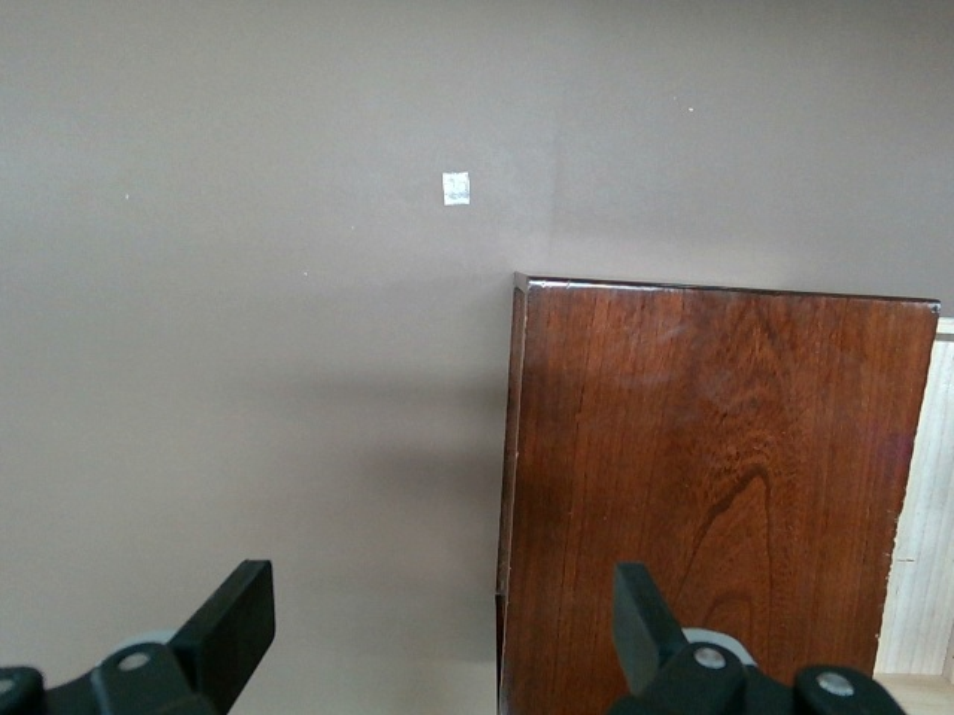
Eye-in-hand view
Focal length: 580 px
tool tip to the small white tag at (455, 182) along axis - 400 millimeters
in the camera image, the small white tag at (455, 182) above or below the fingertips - above
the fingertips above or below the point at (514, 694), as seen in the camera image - above
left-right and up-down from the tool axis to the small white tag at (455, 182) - 15 millimeters left, 200 millimeters up
